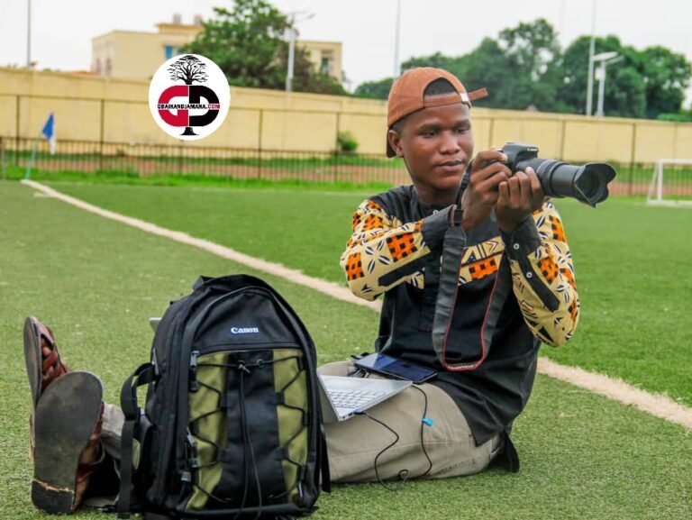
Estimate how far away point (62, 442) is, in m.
2.973
